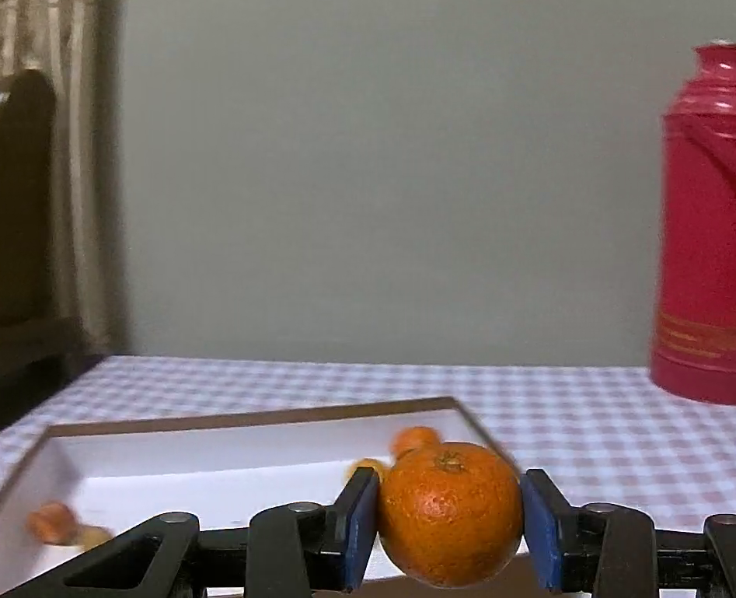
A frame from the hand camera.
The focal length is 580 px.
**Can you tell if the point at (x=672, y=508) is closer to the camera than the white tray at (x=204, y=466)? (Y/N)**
Y

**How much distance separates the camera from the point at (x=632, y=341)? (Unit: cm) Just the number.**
65.5

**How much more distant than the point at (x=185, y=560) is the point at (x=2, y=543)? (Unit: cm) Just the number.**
19.9

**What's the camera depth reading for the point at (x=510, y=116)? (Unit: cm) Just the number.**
64.0

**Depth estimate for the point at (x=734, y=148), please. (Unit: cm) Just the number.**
43.4

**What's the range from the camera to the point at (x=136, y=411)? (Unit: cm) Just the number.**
55.5

